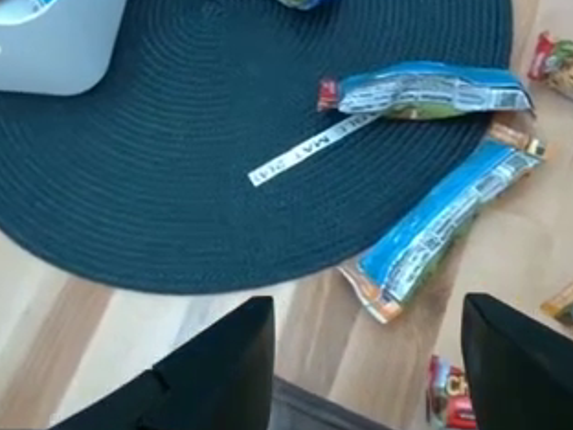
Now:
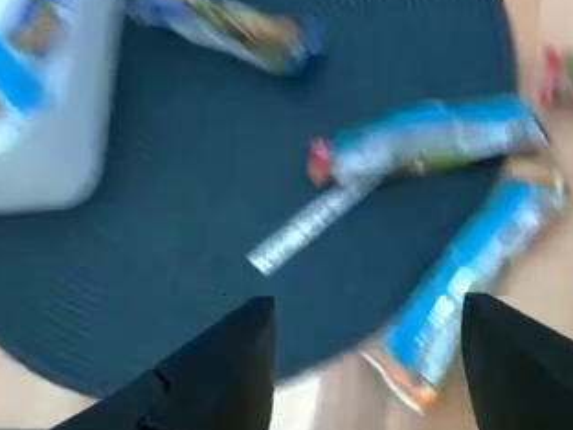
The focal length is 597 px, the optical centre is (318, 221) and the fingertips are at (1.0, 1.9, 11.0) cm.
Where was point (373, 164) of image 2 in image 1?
[372, 102]
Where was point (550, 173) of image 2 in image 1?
[527, 138]
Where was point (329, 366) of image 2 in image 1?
[305, 276]
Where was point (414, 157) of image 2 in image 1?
[410, 102]
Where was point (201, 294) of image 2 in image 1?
[192, 195]
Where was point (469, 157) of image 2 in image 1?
[459, 110]
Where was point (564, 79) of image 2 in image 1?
[551, 60]
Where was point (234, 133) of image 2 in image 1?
[243, 53]
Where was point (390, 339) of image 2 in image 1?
[365, 258]
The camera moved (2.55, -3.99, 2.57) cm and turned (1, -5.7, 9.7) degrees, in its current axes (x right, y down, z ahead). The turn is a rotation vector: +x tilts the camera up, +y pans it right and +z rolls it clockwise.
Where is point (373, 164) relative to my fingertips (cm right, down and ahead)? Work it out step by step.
Match in image 1: (372, 102)
Lens distortion: small
Without the rotation = (372, 102) rotated by (-1, 5.7, -9.7) degrees = (412, 99)
Disparity in y = 99 − 164 = -65 px
Pixels from centre = 99 − 221 = -122 px
Depth = (focal length × move down − pixels from centre × move ahead) ÷ disparity = (597 × (-3.99) − (-122) × 2.57) ÷ (-65) = (-2382.03 − (-313.54)) ÷ (-65) = -2068.49 ÷ (-65) = 31.8 cm
Right of the camera = (x − centre x) × depth ÷ focal length = (373 − 318) × 31.8 ÷ 597 = 2.9 cm
Down from the camera = (y − centre y) × depth ÷ focal length = (164 − 221) × 31.8 ÷ 597 = -3.0 cm
From the fingertips = (right, down, depth) − fingertips = (2.9, -3.0, 31.8) − (1.0, 1.9, 11.0) = (1.9, -4.9, 20.8) cm
Between the fingers? no
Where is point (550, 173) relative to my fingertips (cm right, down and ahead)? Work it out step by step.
Match in image 1: (527, 138)
Lens distortion: small
Without the rotation = (527, 138) rotated by (-1, 5.7, -9.7) degrees = (578, 105)
Disparity in y = 105 − 173 = -68 px
Pixels from centre = 105 − 221 = -116 px
Depth = (focal length × move down − pixels from centre × move ahead) ÷ disparity = (597 × (-3.99) − (-116) × 2.57) ÷ (-68) = (-2382.03 − (-298.12)) ÷ (-68) = -2083.91 ÷ (-68) = 30.6 cm
Right of the camera = (x − centre x) × depth ÷ focal length = (550 − 318) × 30.6 ÷ 597 = 11.9 cm
Down from the camera = (y − centre y) × depth ÷ focal length = (173 − 221) × 30.6 ÷ 597 = -2.5 cm
From the fingertips = (right, down, depth) − fingertips = (11.9, -2.5, 30.6) − (1.0, 1.9, 11.0) = (10.9, -4.4, 19.6) cm
Between the fingers? no
